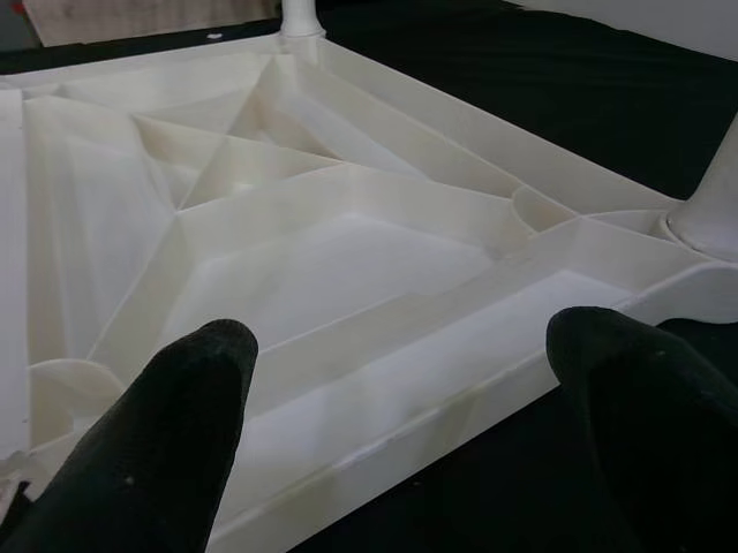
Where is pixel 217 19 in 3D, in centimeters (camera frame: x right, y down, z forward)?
(-35.4, -56.7, 103.2)

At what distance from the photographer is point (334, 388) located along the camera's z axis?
180 mm

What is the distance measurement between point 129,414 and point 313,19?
533 mm

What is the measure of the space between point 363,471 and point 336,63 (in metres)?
0.412

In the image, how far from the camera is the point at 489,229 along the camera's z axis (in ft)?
0.786

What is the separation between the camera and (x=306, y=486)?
12.8 cm

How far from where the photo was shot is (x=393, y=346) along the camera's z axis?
189 millimetres

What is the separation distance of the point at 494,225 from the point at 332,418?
127 millimetres

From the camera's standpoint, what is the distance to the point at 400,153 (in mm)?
336

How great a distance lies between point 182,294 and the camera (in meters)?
0.232

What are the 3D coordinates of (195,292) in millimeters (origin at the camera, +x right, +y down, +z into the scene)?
(-91, 9, 234)

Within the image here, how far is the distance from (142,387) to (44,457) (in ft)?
0.222

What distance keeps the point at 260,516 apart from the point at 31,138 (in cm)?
33.5

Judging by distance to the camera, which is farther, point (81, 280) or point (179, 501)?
point (81, 280)

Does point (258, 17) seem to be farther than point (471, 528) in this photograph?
Yes

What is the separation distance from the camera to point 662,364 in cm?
7.1

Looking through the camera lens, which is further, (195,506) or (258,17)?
(258,17)

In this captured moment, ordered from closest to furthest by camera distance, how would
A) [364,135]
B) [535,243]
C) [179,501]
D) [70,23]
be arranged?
[179,501] → [535,243] → [364,135] → [70,23]

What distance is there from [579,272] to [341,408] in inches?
4.80

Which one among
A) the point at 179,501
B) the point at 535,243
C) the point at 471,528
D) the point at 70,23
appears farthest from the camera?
the point at 70,23

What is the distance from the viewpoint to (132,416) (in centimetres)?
6.5

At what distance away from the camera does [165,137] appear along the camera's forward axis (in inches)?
12.50

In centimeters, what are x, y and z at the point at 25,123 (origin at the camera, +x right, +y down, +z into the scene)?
(-25.7, -11.0, 33.9)
